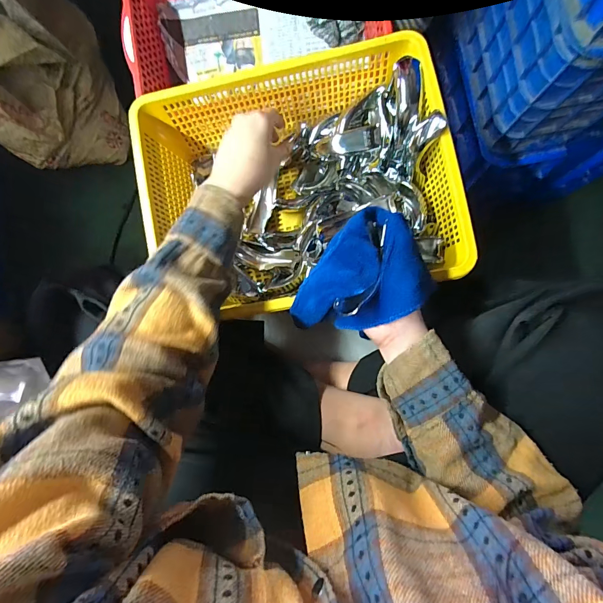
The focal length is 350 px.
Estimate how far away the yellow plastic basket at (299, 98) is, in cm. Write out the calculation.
Endpoints: (142, 222), (454, 150)
True size ≈ 44.3 cm
Apparent size = √((454 − 142)² + (222 − 150)²) = 320 px
Depth = focal length × true size ÷ apparent size = 350 × 44.3 ÷ 320 = 48.5 cm
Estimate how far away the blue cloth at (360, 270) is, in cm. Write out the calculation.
Endpoints: (298, 289), (432, 289)
True size ≈ 14.4 cm
Apparent size = 432 − 298 = 134 px
Depth = focal length × true size ÷ apparent size = 350 × 14.4 ÷ 134 = 37.6 cm
